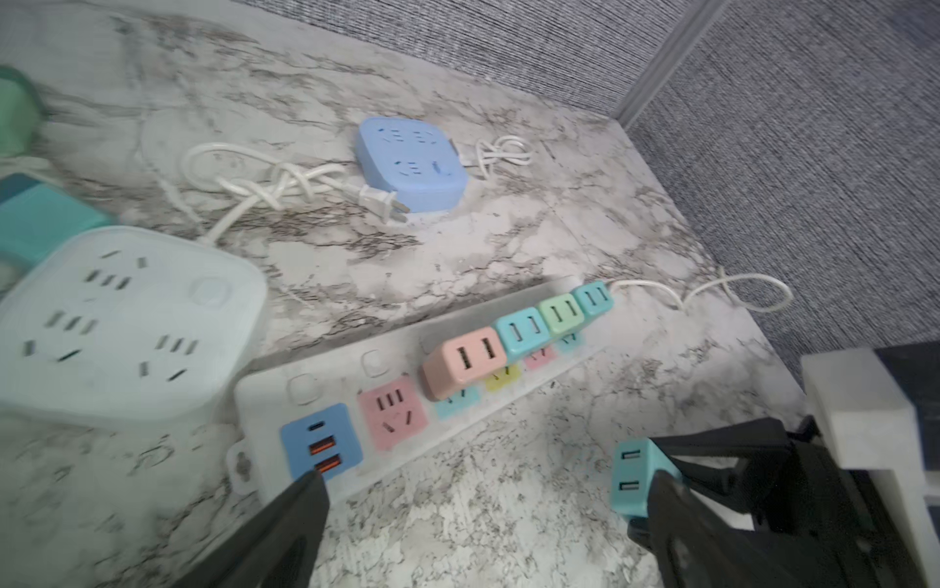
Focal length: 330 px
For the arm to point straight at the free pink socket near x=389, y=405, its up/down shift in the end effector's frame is 5.6 centimetres down.
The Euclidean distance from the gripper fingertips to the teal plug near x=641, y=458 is 12.1 centimetres.
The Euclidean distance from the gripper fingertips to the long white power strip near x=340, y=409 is 12.1 centimetres.
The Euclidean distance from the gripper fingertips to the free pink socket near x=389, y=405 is 11.8 centimetres.
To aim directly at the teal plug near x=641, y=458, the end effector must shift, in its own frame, down.
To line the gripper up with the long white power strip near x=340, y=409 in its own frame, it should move 7.9 centimetres to the left and 4.8 centimetres down.
